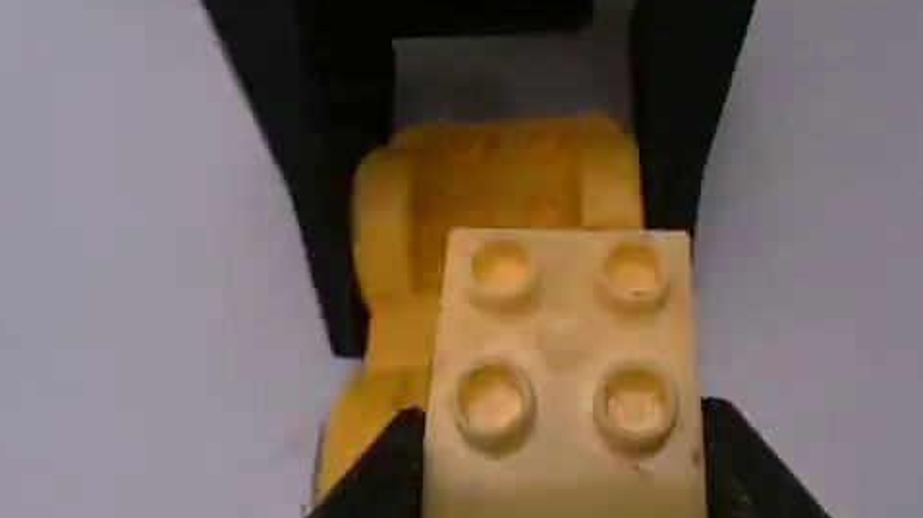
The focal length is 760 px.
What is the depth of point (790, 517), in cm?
6.5
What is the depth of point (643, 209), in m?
0.138
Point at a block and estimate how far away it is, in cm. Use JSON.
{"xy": [566, 455], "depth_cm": 8.2}
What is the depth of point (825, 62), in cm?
18.9
